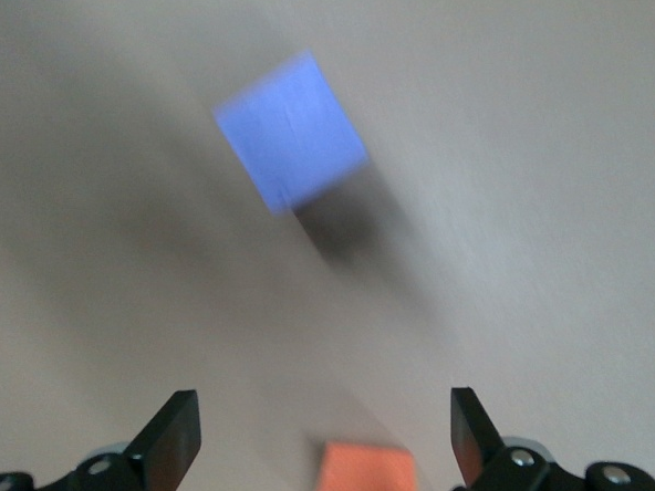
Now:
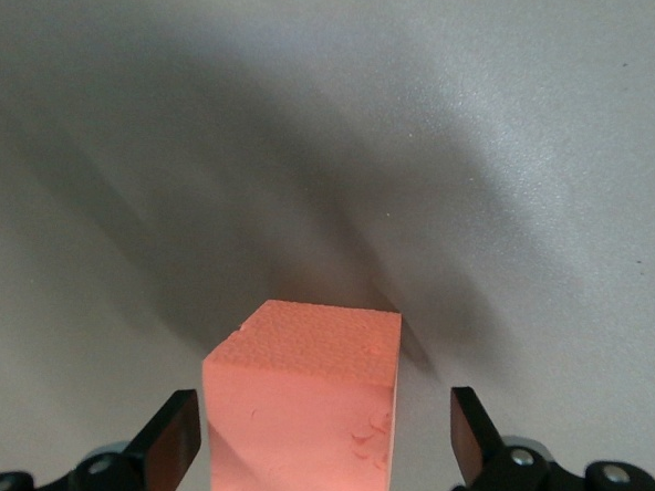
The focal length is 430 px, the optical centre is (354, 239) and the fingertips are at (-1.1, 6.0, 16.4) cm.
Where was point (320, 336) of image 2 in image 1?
[369, 475]
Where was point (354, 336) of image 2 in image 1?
[387, 473]
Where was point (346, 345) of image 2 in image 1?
[384, 480]
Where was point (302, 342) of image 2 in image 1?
[362, 481]
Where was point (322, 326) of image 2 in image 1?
[368, 467]
